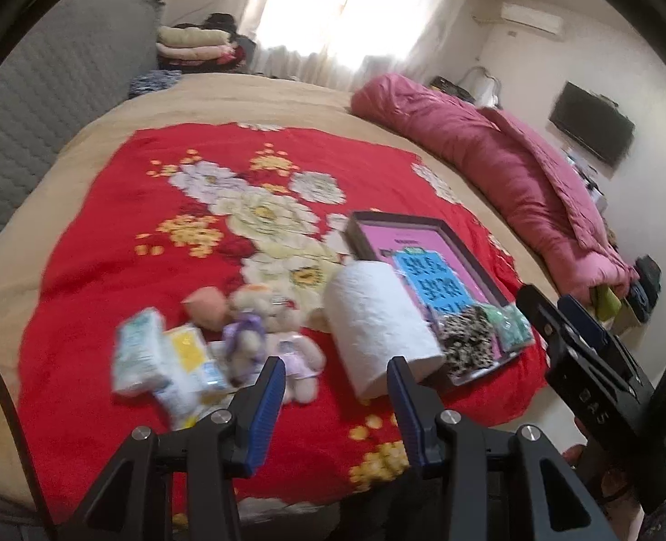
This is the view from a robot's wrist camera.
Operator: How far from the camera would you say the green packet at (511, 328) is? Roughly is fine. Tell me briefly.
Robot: The depth is 0.36 metres.
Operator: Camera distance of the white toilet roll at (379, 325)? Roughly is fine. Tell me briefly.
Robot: About 0.25 metres from the camera.
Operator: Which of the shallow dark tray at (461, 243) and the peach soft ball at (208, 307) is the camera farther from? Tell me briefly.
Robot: the shallow dark tray
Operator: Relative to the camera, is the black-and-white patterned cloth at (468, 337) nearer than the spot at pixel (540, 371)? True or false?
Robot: true
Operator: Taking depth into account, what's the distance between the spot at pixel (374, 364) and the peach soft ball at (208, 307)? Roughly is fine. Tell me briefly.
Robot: Best guess: 0.17 metres.
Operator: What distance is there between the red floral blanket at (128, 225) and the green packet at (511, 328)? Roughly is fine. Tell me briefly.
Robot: Roughly 0.59 metres.
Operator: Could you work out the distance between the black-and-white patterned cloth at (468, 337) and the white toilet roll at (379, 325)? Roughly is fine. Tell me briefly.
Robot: Straight line: 0.12 metres.
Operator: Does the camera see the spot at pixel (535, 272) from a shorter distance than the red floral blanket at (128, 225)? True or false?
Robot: false
